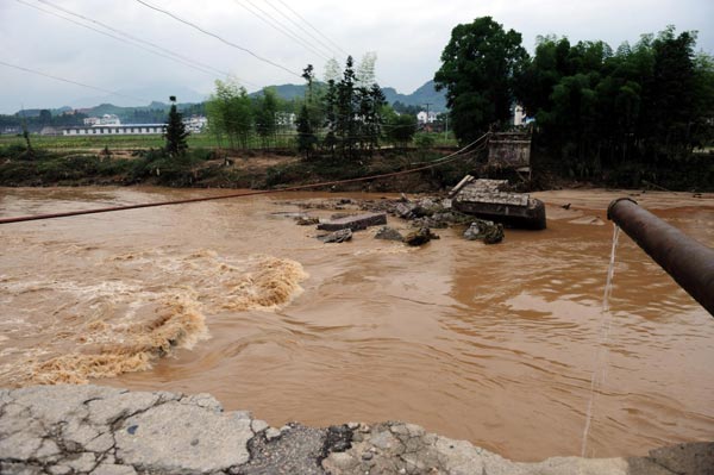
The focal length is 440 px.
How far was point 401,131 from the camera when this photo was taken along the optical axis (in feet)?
96.6

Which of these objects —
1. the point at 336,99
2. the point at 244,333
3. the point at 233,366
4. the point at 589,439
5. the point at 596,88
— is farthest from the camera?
the point at 336,99

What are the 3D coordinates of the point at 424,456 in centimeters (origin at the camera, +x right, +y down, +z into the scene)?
(48, 157, 313)

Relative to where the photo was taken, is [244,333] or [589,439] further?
[244,333]

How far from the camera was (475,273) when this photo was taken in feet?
29.6

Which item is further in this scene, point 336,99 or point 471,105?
point 336,99

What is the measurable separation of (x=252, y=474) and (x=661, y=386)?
14.0 feet

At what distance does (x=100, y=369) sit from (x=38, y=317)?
273cm

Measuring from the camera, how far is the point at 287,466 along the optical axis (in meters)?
2.96

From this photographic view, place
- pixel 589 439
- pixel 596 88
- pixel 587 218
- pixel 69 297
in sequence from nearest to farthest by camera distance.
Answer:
pixel 589 439, pixel 69 297, pixel 587 218, pixel 596 88

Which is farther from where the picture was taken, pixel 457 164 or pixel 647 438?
pixel 457 164

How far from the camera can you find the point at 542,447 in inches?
139

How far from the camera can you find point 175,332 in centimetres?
562

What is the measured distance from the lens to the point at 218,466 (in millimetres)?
2932

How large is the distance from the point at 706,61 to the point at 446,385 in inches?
987

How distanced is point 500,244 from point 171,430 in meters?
9.72

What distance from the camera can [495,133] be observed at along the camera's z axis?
2020 cm

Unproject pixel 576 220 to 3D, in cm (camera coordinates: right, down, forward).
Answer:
(756, -57, 1500)

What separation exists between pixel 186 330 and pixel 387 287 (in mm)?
3593

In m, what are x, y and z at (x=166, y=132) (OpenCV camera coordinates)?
(-14.41, -7.90, 32.88)

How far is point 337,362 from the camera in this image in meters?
5.12

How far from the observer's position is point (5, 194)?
86.4 feet

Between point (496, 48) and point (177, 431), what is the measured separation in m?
23.8
